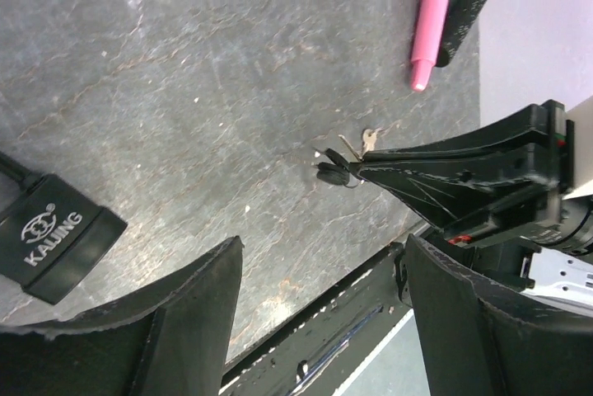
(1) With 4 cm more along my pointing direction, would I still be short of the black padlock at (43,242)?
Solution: no
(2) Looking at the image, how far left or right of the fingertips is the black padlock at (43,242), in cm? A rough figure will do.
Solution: left: 14
